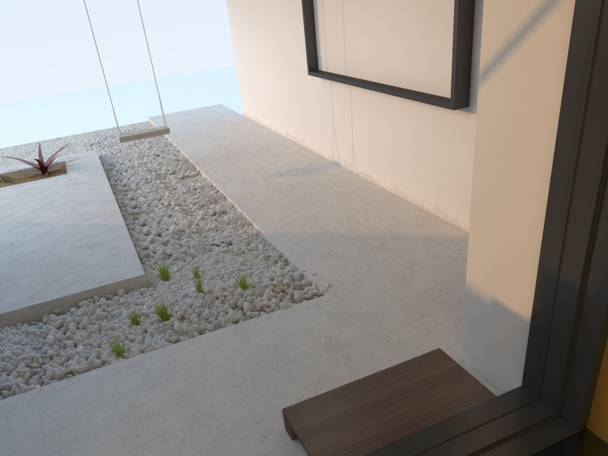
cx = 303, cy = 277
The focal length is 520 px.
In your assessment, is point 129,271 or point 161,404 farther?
point 129,271

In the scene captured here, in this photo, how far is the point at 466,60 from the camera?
282 cm

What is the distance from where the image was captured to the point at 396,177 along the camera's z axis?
386cm

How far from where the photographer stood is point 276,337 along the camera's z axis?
8.19ft

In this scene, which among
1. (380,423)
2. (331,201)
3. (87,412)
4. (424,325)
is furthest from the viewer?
(331,201)

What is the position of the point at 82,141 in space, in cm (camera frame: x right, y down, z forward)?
(-284, -174, 672)

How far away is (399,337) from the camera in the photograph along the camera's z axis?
2402 mm

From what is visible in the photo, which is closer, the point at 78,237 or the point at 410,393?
the point at 410,393

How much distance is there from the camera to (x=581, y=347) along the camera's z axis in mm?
1555

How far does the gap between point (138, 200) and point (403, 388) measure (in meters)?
3.17

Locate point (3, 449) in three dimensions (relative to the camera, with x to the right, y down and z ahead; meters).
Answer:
(-1.16, 0.67, 2.03)

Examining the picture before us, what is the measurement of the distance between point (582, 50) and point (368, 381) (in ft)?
4.20

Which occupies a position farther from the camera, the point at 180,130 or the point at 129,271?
the point at 180,130

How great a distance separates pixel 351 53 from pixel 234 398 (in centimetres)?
286

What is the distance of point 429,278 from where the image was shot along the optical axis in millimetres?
2836

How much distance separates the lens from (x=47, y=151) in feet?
21.2

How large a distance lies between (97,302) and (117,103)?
1123 cm

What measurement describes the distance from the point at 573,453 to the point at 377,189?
277 cm

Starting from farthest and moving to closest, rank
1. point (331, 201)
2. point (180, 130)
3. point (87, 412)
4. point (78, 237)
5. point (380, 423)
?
1. point (180, 130)
2. point (331, 201)
3. point (78, 237)
4. point (87, 412)
5. point (380, 423)

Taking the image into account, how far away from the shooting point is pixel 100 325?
2.74 m

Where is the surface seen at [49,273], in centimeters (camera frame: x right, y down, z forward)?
(-155, -3, 320)

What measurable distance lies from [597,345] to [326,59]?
3487mm

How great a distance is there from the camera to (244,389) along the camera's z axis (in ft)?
7.21
